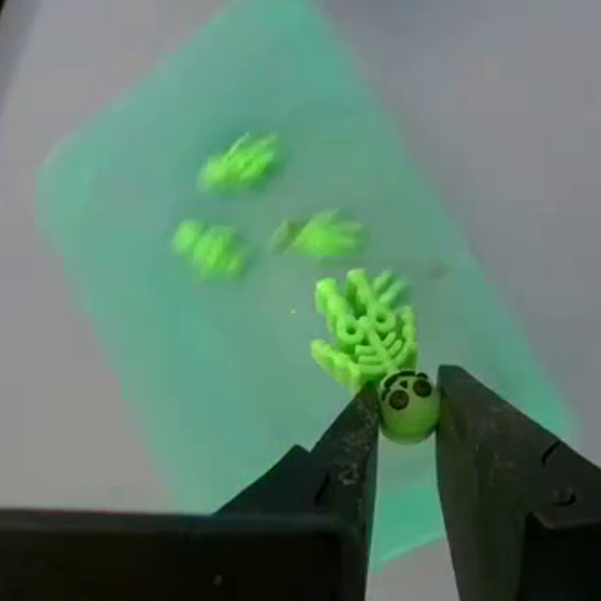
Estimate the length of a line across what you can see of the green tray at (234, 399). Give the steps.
True size ≈ 17.4 cm
Opposite edges: (121, 386), (436, 197)
Apparent size = √((436 - 121)² + (386 - 197)²) = 367 px
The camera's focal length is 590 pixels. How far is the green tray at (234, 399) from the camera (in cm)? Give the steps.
Depth = focal length × true size / apparent size = 590 × 17.4 / 367 = 28.0 cm
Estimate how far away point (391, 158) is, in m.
0.247
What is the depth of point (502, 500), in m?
0.064
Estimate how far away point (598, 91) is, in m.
0.222
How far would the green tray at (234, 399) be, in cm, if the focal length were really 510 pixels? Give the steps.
Depth = focal length × true size / apparent size = 510 × 17.4 / 367 = 24.2 cm
